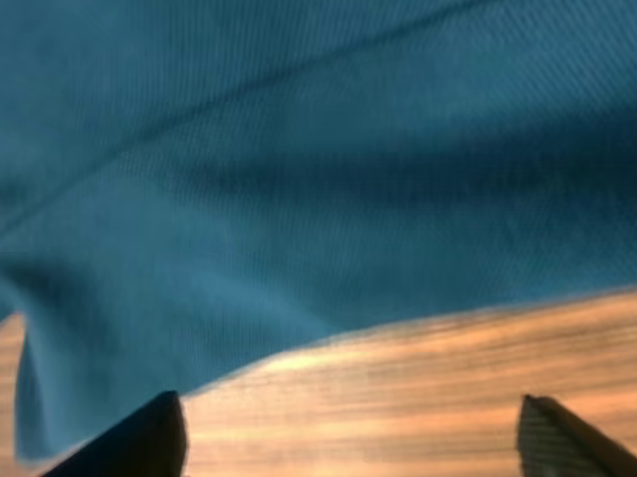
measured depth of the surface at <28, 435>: 204 millimeters.
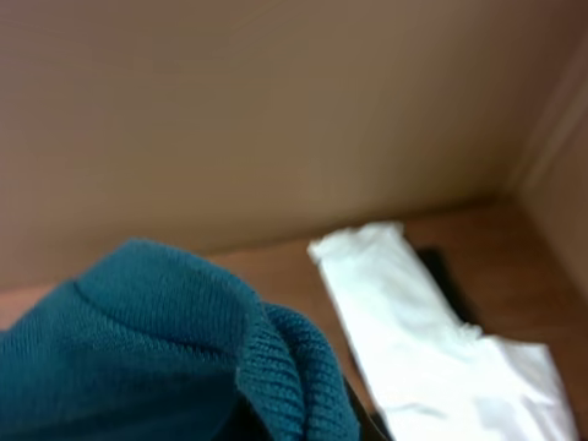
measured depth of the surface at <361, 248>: 731 millimeters.
